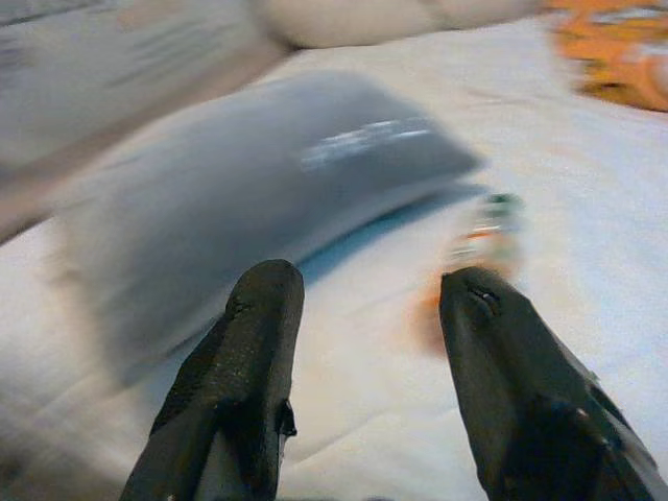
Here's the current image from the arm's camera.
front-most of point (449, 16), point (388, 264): Point (388, 264).
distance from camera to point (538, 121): 0.562 m.
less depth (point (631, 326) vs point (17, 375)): Point (631, 326).
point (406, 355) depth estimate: 0.315 m.
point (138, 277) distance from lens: 0.320 m.
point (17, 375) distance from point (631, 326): 0.562 m.
